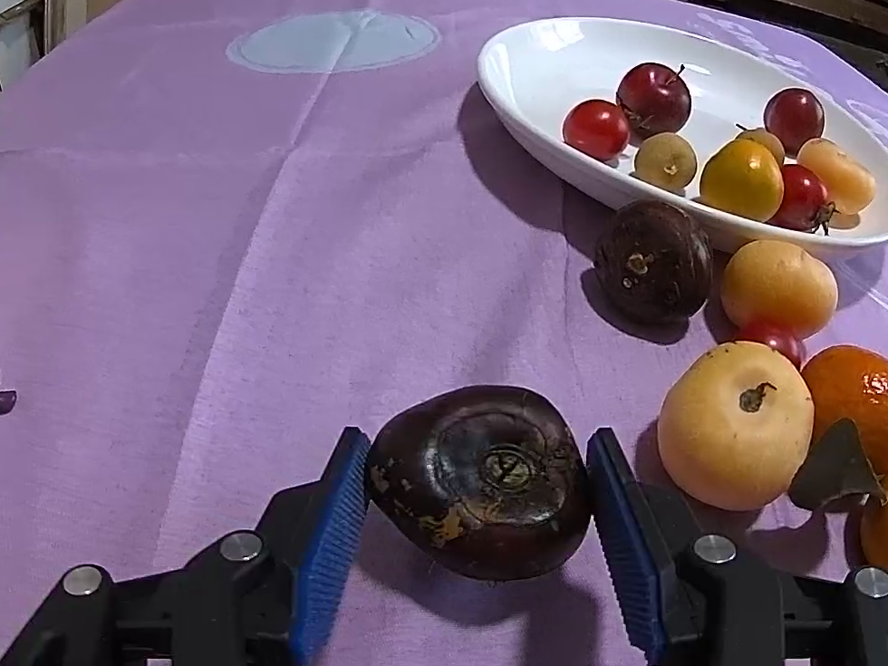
Question: Measuring x from the photo's centre, increasing to the right, is the purple cloth @ x=223, y=260's horizontal error negative or positive?
Answer: negative

Question: Between the pale yellow fruit @ x=737, y=419 and the image centre, which has the larger pixel x-coordinate, the object or the centre?
Answer: the object

Question: Suppose a detector swapped the horizontal pixel positions of the dark brown fruit @ x=479, y=477 and the yellow tomato @ x=741, y=178, with x growing rightward. Would the x-value it gives the dark brown fruit @ x=479, y=477 be too small or too large?
Answer: too large

Question: If the dark brown fruit @ x=479, y=477 and the yellow tomato @ x=741, y=178 were packed into a tray keeping their left-to-right order from the photo, which end would the dark brown fruit @ x=479, y=477 go in, right or left?
Answer: left

Question: To keep a napkin apart from the pale yellow fruit @ x=737, y=419, which side of the photo, right or left, should it be placed on?
Answer: left

Question: In standard image coordinates, is the x value of the purple cloth @ x=223, y=260 less than half the image width?
Answer: yes

